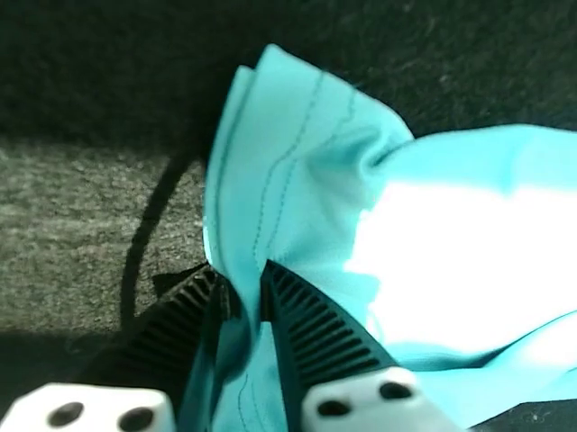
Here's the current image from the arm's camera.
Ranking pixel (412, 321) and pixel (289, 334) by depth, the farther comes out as pixel (412, 321).
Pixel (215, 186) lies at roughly 11.3 cm from the camera.
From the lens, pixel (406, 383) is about 7.8 cm away.
